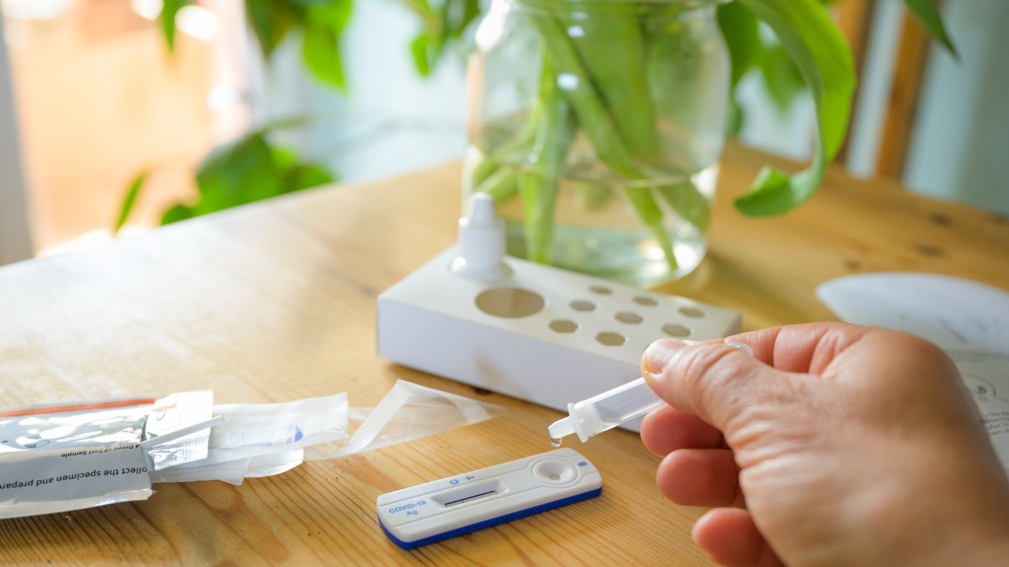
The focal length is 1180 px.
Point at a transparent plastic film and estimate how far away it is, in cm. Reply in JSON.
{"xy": [324, 432], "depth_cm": 36.0}
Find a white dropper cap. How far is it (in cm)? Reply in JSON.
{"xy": [482, 242], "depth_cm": 41.4}
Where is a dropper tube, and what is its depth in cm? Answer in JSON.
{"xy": [613, 407], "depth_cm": 34.5}
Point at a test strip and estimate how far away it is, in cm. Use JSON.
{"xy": [485, 496], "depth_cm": 34.0}
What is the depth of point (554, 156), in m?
0.451
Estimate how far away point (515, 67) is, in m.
0.468
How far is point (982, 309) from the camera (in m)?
0.465
